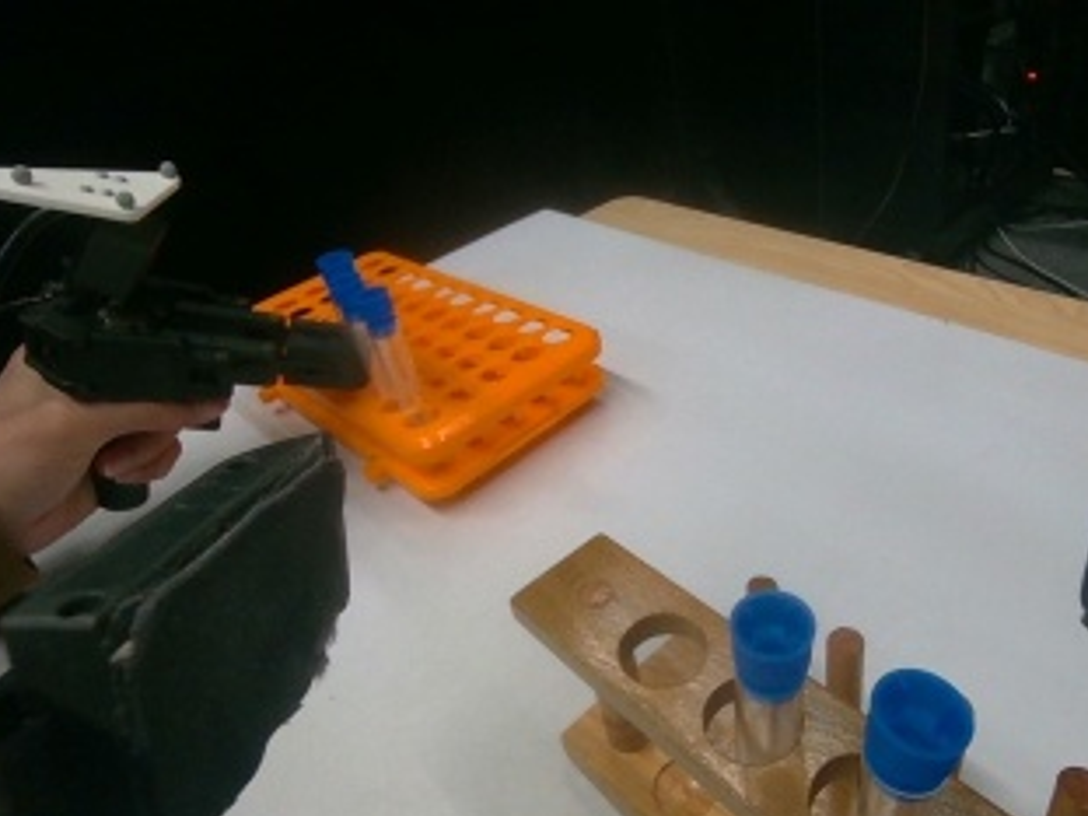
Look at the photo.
How wide is the blue-capped tube seen at (774, 625), so I know how far to open the claw?

About 1.3 cm, judging by the image.

Find the depth of the blue-capped tube seen at (774, 625).

Close to 14.9 cm.

dist the wooden tube rack seen at (638, 639) to the orange rack seen at (509, 376)?

Just about 20.9 cm.

What's the spatial distance between the blue-capped tube seen at (774, 625) and the blue cap seen at (921, 723)?

The distance is about 3.2 cm.

